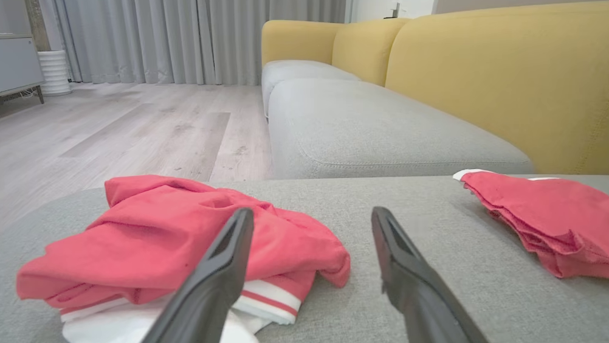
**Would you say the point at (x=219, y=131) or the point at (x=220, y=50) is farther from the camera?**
the point at (x=220, y=50)

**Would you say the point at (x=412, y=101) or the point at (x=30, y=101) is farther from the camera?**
the point at (x=30, y=101)

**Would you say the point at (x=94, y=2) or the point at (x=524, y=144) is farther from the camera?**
the point at (x=94, y=2)

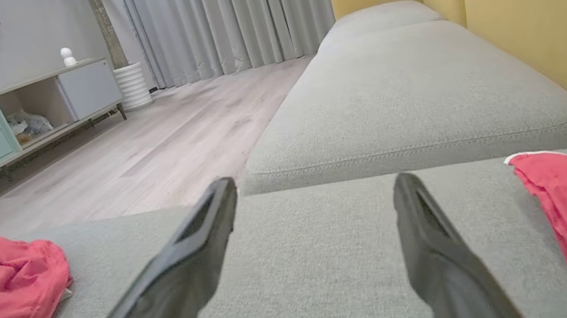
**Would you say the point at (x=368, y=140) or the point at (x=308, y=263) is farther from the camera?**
the point at (x=368, y=140)

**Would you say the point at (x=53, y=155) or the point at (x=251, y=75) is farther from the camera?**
the point at (x=251, y=75)

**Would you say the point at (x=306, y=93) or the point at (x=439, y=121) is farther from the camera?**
the point at (x=306, y=93)

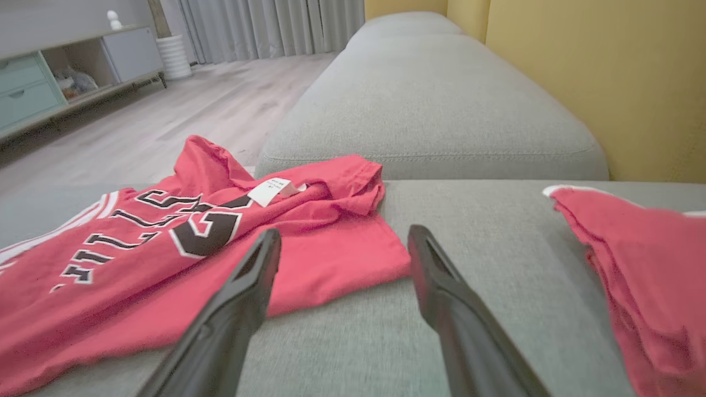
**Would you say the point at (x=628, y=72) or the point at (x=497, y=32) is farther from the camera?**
the point at (x=497, y=32)

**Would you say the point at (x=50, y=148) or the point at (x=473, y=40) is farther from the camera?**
the point at (x=50, y=148)

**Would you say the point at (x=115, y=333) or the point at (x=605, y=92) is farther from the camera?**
the point at (x=605, y=92)

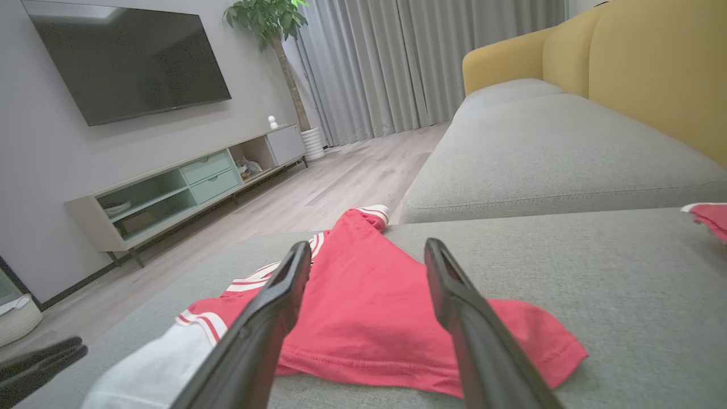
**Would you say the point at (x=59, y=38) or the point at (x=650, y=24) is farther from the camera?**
the point at (x=59, y=38)

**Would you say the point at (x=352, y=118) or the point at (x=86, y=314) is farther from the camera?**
the point at (x=352, y=118)

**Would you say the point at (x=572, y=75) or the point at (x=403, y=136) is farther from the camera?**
the point at (x=403, y=136)

